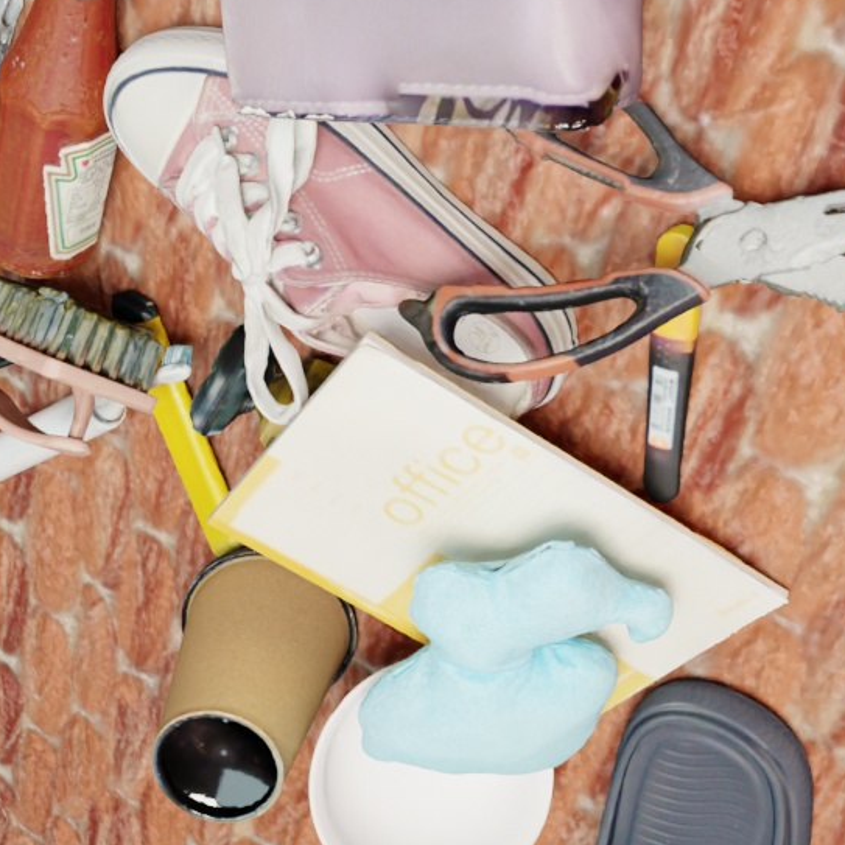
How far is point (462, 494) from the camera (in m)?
0.603
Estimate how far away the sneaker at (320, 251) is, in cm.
58.9
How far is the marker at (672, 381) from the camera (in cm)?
56.4
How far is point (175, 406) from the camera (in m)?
0.734
